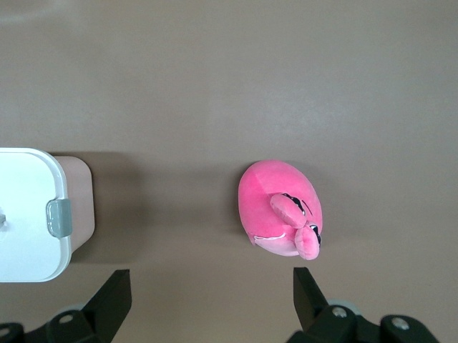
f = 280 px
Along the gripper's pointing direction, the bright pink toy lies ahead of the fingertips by 0.24 m.
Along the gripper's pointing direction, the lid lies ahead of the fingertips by 0.30 m.
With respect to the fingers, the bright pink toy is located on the right.
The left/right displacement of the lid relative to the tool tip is 0.31 m left.
